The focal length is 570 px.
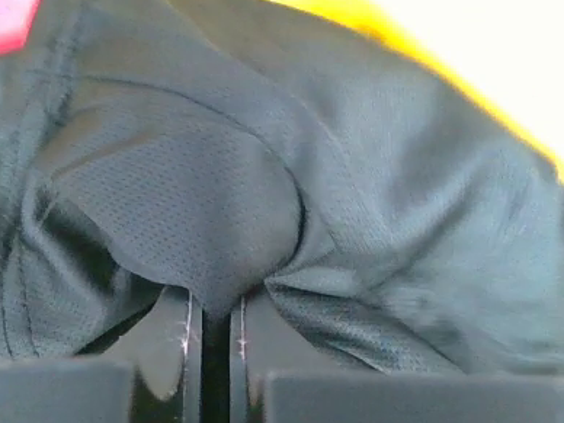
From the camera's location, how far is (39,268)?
0.150m

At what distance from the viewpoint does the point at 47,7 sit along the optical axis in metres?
0.175

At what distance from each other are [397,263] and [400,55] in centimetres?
6.5

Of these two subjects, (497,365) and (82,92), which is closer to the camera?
(82,92)

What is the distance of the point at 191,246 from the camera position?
122mm

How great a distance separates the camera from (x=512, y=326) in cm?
19.2

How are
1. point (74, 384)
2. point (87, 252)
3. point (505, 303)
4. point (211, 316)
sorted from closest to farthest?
point (74, 384) < point (211, 316) < point (87, 252) < point (505, 303)

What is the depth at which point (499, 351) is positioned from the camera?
0.627 ft

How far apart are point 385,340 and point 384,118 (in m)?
0.064

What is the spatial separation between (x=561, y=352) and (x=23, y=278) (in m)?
0.174

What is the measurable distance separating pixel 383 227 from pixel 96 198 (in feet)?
0.252

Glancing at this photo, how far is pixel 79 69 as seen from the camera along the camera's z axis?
0.163 meters

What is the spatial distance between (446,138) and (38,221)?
12.1 centimetres

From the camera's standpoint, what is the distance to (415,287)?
174 millimetres

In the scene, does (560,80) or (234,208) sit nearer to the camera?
(234,208)

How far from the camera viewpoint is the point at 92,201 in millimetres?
129

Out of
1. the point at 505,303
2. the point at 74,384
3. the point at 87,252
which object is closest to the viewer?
the point at 74,384

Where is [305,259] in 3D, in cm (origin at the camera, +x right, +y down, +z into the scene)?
(0.6, 1.2, 14.8)

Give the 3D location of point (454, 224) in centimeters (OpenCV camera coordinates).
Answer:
(5.1, 0.4, 17.6)

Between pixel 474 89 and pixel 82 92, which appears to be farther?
pixel 474 89

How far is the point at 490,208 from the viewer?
181 millimetres

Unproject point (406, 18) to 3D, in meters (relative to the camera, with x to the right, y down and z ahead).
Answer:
(0.042, -0.066, 0.199)

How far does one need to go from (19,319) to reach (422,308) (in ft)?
0.384
